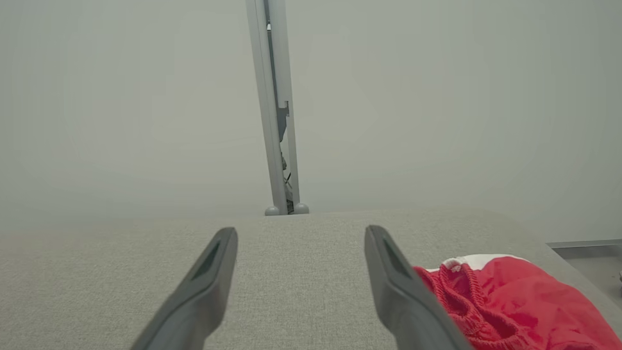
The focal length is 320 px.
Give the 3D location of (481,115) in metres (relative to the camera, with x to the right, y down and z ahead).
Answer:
(0.383, -0.132, 0.747)

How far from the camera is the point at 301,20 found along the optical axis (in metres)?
0.666

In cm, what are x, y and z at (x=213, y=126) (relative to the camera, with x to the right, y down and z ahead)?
(-22.5, -11.0, 73.4)

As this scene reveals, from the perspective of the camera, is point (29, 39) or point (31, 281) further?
point (29, 39)

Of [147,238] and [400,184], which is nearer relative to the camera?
[147,238]

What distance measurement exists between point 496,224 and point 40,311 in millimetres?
605

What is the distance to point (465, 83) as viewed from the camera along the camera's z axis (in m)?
0.720

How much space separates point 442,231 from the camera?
0.451 meters

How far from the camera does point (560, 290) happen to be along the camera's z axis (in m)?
0.285

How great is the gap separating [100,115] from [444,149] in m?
0.796

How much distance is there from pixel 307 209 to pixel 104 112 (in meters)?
0.526

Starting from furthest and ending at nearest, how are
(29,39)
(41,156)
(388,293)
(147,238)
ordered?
(41,156), (29,39), (147,238), (388,293)

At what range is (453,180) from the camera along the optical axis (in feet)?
2.644

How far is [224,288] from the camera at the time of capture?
85mm

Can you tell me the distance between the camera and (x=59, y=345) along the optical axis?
274mm

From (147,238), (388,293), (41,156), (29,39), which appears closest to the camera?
(388,293)

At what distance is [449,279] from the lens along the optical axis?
1.001 ft

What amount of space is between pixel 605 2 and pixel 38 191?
1337 mm

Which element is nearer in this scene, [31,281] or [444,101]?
[31,281]

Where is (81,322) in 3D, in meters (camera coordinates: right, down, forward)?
(-0.239, 0.153, 0.300)

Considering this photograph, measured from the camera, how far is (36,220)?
0.790 meters

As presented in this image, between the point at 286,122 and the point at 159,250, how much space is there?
0.423 metres

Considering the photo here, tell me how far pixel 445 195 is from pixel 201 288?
2.738ft
